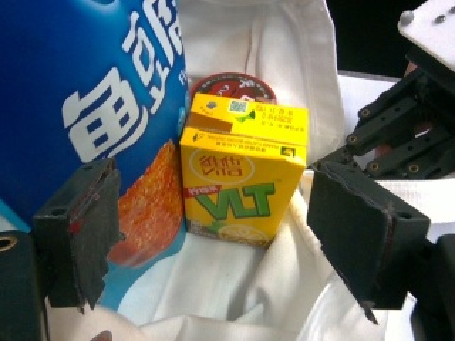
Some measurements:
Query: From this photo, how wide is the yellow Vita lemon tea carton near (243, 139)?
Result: Approx. 6.1 centimeters
